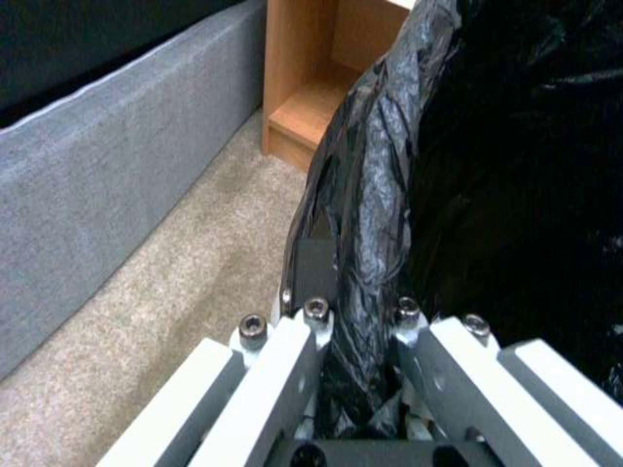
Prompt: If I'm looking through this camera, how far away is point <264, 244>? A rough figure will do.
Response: approx. 21in

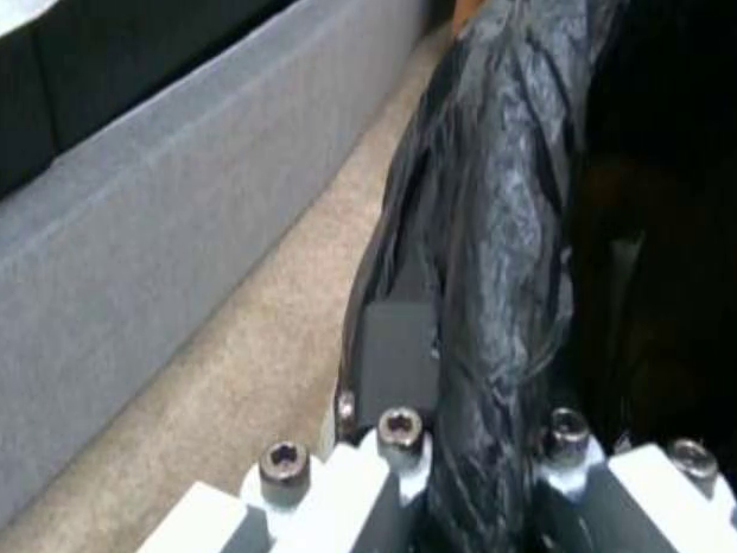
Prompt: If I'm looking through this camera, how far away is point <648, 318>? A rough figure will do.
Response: approx. 9in

